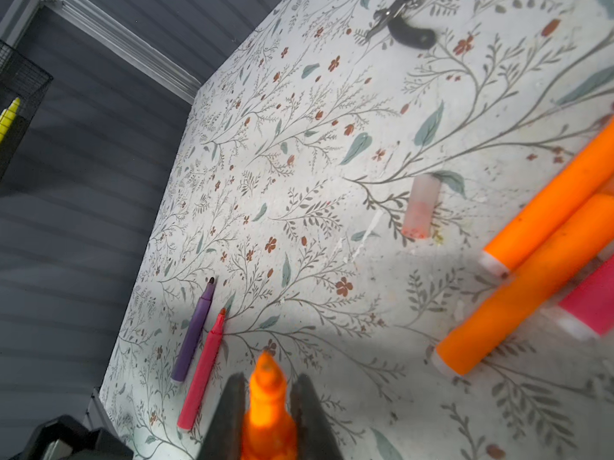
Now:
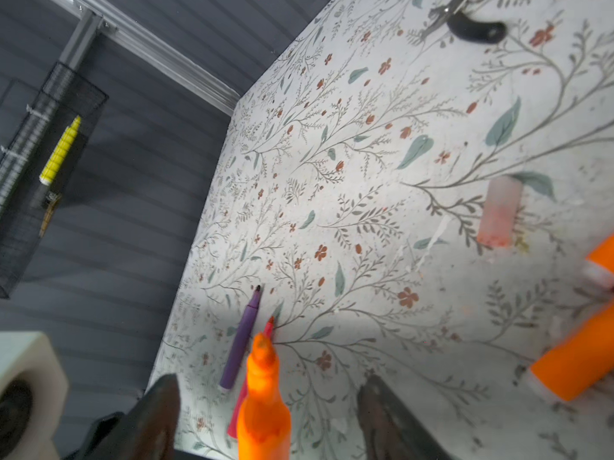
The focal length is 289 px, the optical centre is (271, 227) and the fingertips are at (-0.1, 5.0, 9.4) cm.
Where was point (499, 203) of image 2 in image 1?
[421, 199]
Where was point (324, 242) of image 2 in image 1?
[273, 234]
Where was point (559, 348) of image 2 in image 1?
[458, 329]
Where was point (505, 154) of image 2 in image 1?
[429, 154]
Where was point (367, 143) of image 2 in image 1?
[316, 139]
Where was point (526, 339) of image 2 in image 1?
[436, 322]
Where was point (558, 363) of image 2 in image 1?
[456, 343]
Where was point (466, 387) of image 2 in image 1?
[387, 367]
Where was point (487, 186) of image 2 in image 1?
[412, 183]
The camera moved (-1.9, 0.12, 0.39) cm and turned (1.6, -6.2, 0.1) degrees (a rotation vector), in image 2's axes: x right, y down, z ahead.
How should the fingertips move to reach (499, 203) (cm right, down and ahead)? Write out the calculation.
Match in image 1: (421, 199)
Lens distortion: small
With the camera's turn undone = (421, 199) rotated by (-1.6, 6.2, -0.1) degrees = (463, 205)
Disparity in x = 463 − 499 = -36 px
Pixels from centre = 463 − 271 = 192 px
Depth = (focal length × move right − pixels from centre × move ahead) / disparity = (289 × (-1.9) − 192 × 0.39) / (-36) = (-549.1 − 74.88) / (-36) = -623.98 / (-36) = 17.3 cm
Right of the camera = (x − centre x) × depth / focal length = (499 − 271) × 17.3 / 289 = 13.6 cm
Down from the camera = (y − centre y) × depth / focal length = (203 − 227) × 17.3 / 289 = -1.4 cm
Offset = (right, down, depth) − fingertips = (13.6, -1.4, 17.3) − (-0.1, 5.0, 9.4) = (13.7, -6.4, 7.9) cm
If I closed now, would that point be between the fingertips? no
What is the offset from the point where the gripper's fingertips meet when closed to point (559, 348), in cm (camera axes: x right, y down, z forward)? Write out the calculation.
Match in image 1: (458, 329)
Lens distortion: small
With the camera's turn undone = (458, 329) rotated by (-1.6, 6.2, -0.1) degrees = (509, 347)
Disparity in x = 509 − 559 = -50 px
Pixels from centre = 509 − 271 = 238 px
Depth = (focal length × move right − pixels from centre × move ahead) / disparity = (289 × (-1.9) − 238 × 0.39) / (-50) = (-549.1 − 92.82) / (-50) = -641.92 / (-50) = 12.8 cm
Right of the camera ≈ 12.8 cm
Down from the camera ≈ 5.1 cm
Offset = (right, down, depth) − fingertips = (12.8, 5.1, 12.8) − (-0.1, 5.0, 9.4) = (12.9, 0.1, 3.4) cm
If I closed now, would that point be between the fingertips? no
